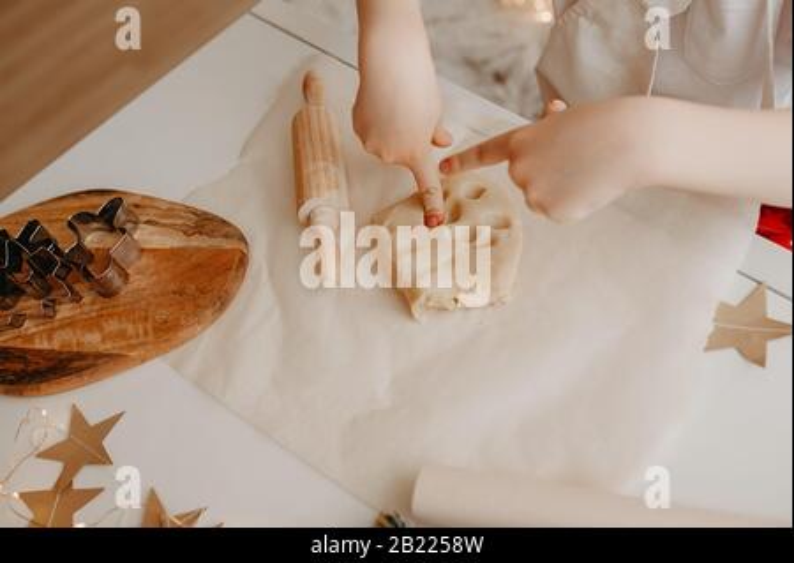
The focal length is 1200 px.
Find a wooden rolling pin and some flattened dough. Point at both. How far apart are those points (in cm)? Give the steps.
Wooden rolling pin: pixel (318, 159), depth: about 100.5 cm
Flattened dough: pixel (471, 214), depth: about 95.9 cm
Difference in the image plane: about 13.5 cm
Depth difference = 100.5 - 95.9 = 4.6 cm
Total distance = sqrt(difference in the image plane^2 + depth difference^2) = sqrt(13.5^2 + 4.6^2) = 14.3 cm
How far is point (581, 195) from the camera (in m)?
0.836
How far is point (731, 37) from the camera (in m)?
0.996
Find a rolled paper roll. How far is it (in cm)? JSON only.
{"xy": [547, 505], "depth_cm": 84.0}
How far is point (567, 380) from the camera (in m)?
0.907
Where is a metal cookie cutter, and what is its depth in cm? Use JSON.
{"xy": [104, 258], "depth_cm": 98.0}
